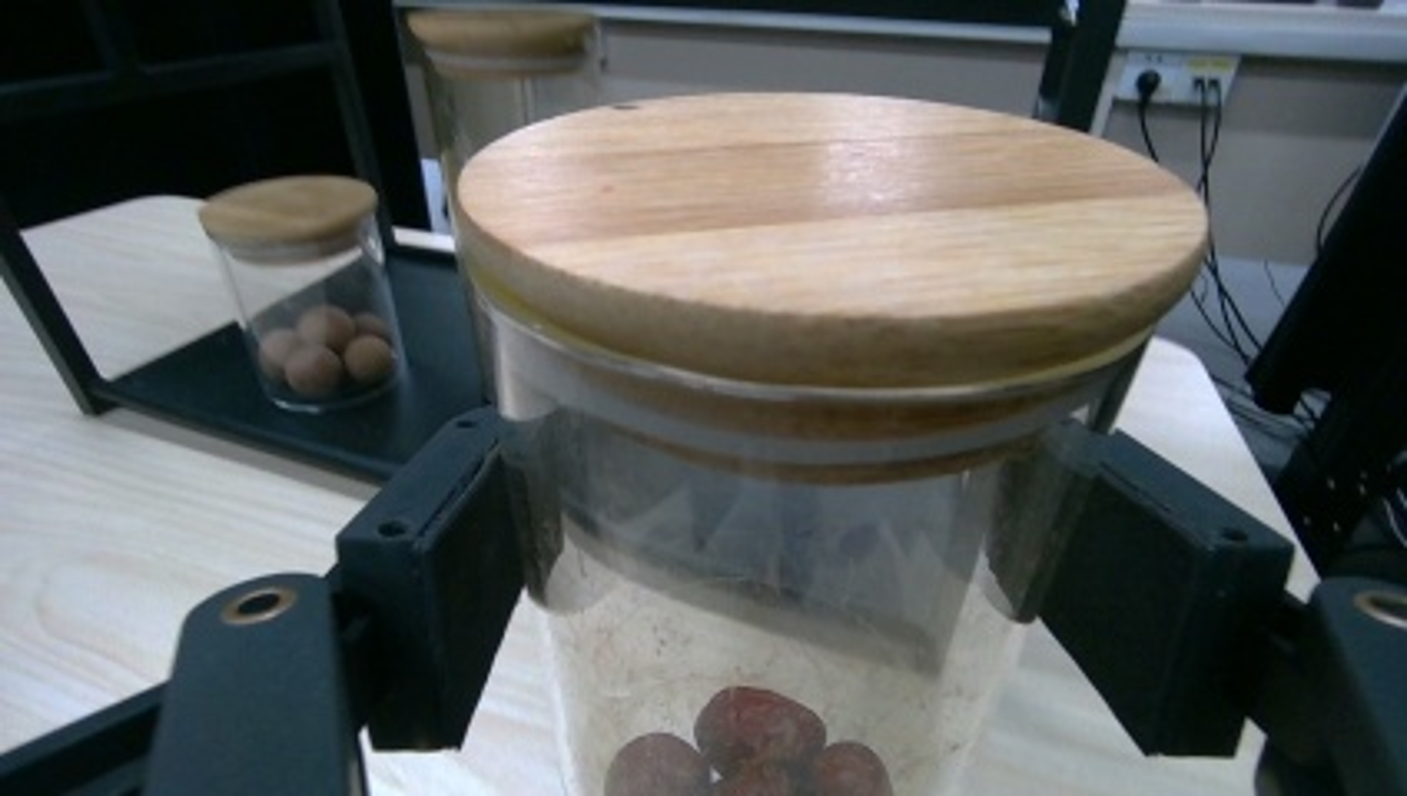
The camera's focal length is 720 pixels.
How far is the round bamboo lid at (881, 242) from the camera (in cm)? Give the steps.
Real span ≈ 5.3 cm
Endpoints: (467, 226), (1200, 256)
Apparent span = √((1200 − 467)² + (256 − 226)²) = 734 px
Distance from the camera = focal length × real span / apparent span = 720 × 5.3 / 734 = 5.2 cm
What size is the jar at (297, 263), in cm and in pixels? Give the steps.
Real span ≈ 10.2 cm
Endpoints: (284, 181), (322, 410)
Apparent span = √((322 − 284)² + (410 − 181)²) = 232 px
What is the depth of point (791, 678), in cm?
6.2
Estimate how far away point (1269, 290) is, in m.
1.345
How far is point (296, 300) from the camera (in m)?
0.297
